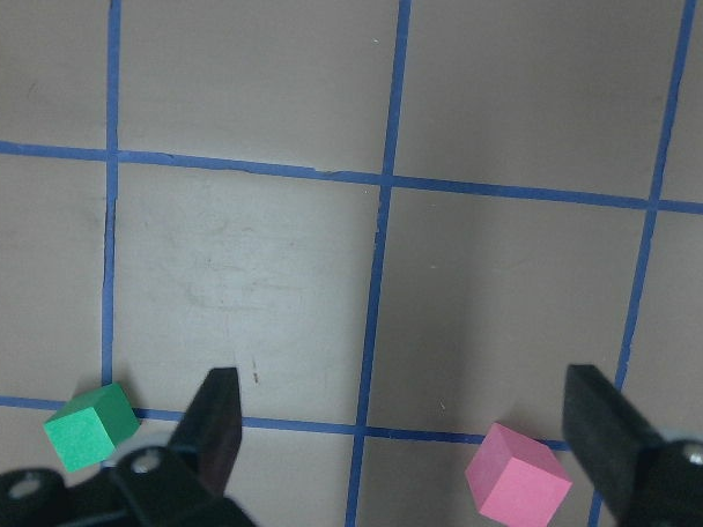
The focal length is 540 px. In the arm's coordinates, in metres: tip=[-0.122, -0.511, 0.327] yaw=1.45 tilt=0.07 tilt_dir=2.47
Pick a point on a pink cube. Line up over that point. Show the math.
Pink cube: at (518, 481)
Going straight down, the gripper lands at: (369, 239)
Gap right in the picture ≈ 0.123 m
Gap up in the picture ≈ -0.205 m
Picture right, in the arm's axes = (cos(yaw), sin(yaw)) = (cos(1.45), sin(1.45)) = (0.121, 0.993)
Picture up, in the arm's axes = (-sin(yaw), cos(yaw)) = (-0.993, 0.121)
Move = gap right * picture right + gap up * picture up = 0.123 * (0.121, 0.993) + (-0.205) * (-0.993, 0.121) = (0.218, 0.097) m
Goal = tip + move = (-0.122, -0.511) + (0.218, 0.097) = (0.096, -0.414) m
Distance to move = sqrt(0.218^2 + 0.097^2) = 0.239 m
Lined up before the move (within 0.02 m)? 0.239 >= 0.02, so no
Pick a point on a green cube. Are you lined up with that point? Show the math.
Green cube: at (96, 420)
Going straight down, the gripper lands at: (369, 239)
Gap right in the picture ≈ -0.231 m
Gap up in the picture ≈ -0.141 m
Picture right, in the arm's axes = (cos(yaw), sin(yaw)) = (cos(1.45), sin(1.45)) = (0.121, 0.993)
Picture up, in the arm's axes = (-sin(yaw), cos(yaw)) = (-0.993, 0.121)
Move = gap right * picture right + gap up * picture up = -0.231 * (0.121, 0.993) + (-0.141) * (-0.993, 0.121) = (0.112, -0.246) m
Goal = tip + move = (-0.122, -0.511) + (0.112, -0.246) = (-0.010, -0.757) m
Distance to move = sqrt(0.112^2 + (-0.246)^2) = 0.270 m
Lined up (within 0.02 m)? 0.270 >= 0.02, so no
